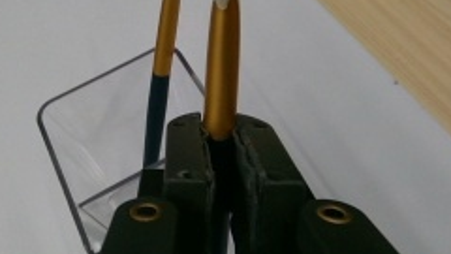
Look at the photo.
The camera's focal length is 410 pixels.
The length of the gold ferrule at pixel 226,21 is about 3.0 cm.
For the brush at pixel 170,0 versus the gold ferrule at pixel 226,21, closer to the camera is the gold ferrule.
